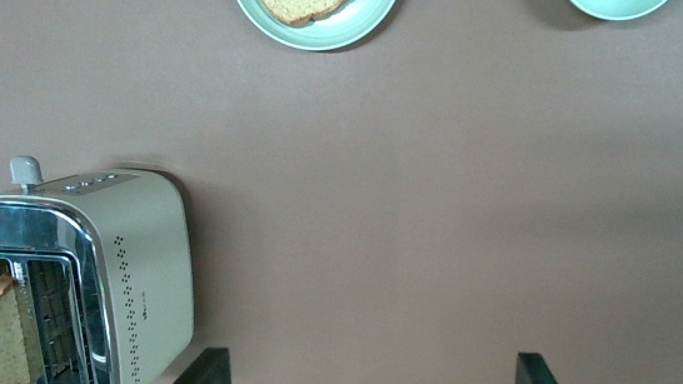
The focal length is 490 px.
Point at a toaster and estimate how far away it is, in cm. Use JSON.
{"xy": [93, 243], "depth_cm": 44.5}
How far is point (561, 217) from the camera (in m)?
0.585
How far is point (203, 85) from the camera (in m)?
0.580
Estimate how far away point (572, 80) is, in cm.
55.1
